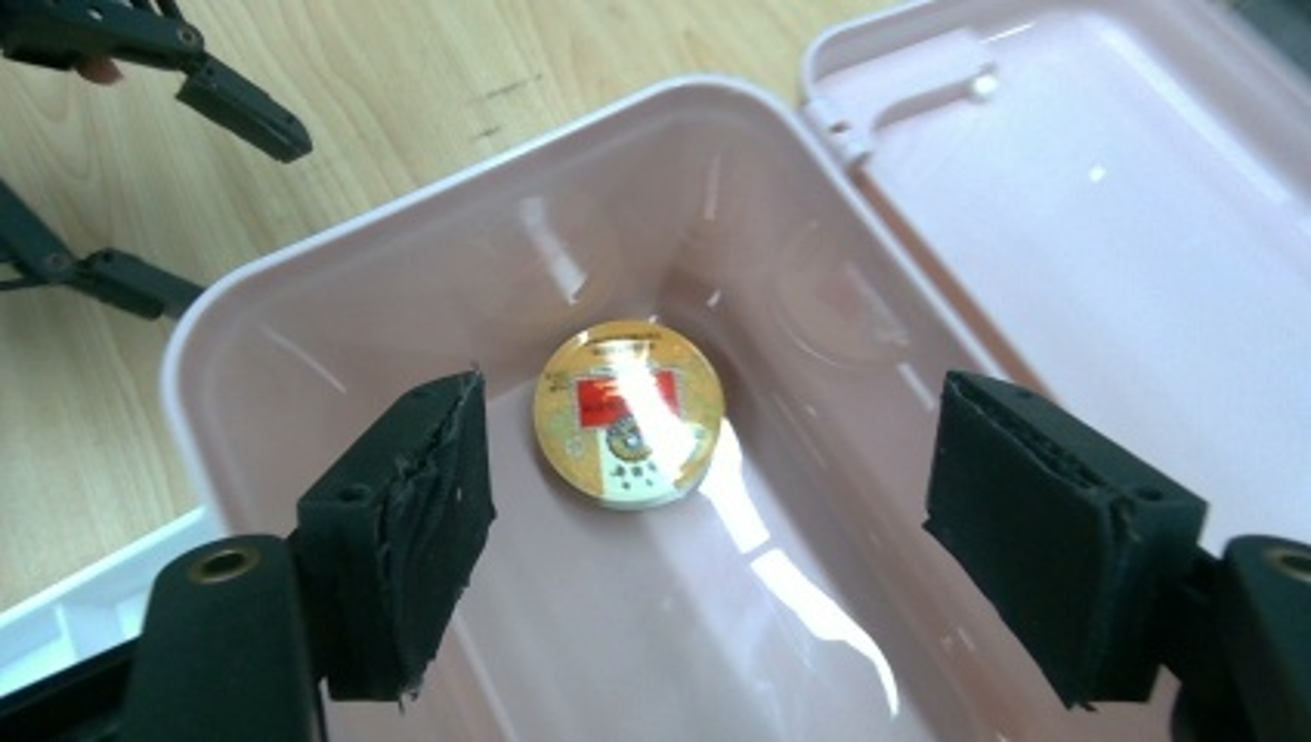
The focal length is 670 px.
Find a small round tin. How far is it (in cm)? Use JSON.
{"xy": [629, 394], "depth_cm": 24.5}
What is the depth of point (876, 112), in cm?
19.9
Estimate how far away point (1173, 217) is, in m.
0.210
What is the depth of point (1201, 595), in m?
0.064
